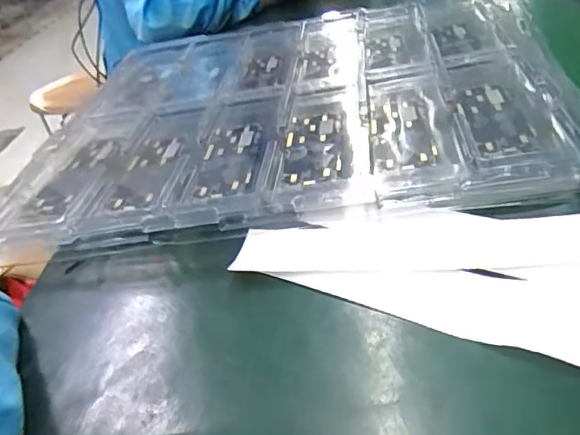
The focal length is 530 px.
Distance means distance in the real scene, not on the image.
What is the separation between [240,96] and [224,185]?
14.3 centimetres

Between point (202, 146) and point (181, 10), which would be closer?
point (202, 146)

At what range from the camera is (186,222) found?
0.35 m

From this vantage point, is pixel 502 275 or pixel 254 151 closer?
pixel 502 275

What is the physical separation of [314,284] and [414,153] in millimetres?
132

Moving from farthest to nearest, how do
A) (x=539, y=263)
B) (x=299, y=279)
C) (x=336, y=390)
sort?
(x=299, y=279)
(x=539, y=263)
(x=336, y=390)

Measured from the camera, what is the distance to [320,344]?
10.38 inches

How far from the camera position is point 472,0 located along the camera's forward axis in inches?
24.40

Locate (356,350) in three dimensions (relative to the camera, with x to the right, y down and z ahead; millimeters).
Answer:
(32, 64, 252)

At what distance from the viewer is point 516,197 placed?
319 millimetres

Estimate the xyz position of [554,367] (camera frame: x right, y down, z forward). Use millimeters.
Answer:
(115, 65, 220)

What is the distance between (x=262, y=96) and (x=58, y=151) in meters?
0.19

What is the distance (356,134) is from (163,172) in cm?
15.8

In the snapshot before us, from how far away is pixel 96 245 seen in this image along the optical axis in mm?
361

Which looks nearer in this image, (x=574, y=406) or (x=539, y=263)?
(x=574, y=406)

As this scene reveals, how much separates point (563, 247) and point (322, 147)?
0.20 meters

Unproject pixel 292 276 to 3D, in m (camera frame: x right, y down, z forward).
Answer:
(0.002, 0.035, 0.313)

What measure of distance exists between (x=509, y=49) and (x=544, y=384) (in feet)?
1.10

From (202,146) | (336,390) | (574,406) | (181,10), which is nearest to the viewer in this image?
(574,406)

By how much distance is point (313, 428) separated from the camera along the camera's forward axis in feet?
0.73

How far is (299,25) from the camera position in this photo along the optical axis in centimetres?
64.3

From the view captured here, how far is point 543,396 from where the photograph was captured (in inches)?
8.26

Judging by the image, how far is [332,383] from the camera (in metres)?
0.24
